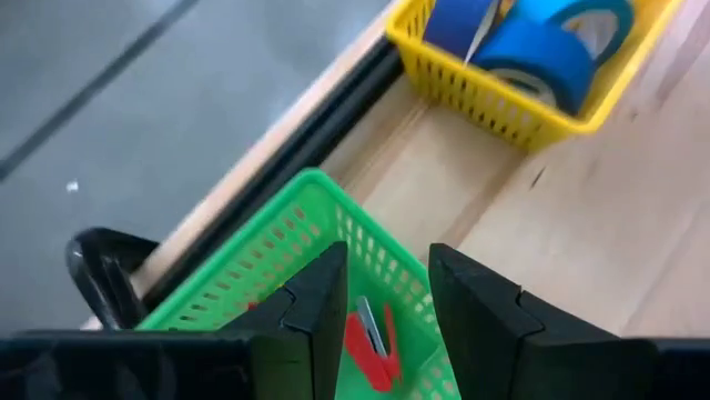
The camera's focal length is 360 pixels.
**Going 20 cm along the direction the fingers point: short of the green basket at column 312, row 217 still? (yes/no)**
no

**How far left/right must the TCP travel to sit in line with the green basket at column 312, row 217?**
Roughly 3.3 cm to the left for the green basket at column 312, row 217.

